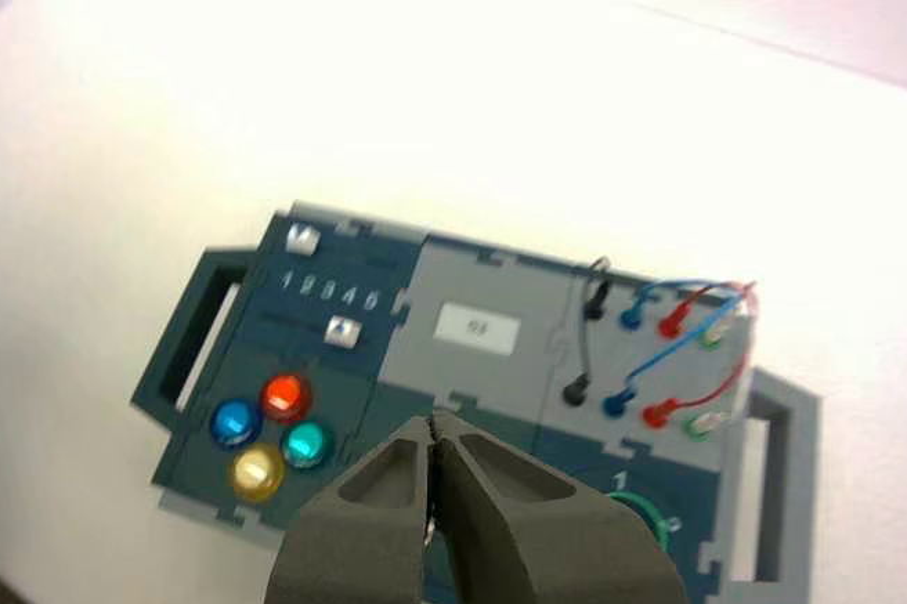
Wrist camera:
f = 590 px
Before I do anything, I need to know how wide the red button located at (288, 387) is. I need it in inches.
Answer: 1.1 in
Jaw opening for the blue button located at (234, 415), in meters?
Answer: 0.029 m
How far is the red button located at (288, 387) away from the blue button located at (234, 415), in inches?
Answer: 1.4 in
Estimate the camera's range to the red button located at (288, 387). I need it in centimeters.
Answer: 35.3 cm
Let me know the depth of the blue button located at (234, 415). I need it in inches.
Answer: 13.7 in
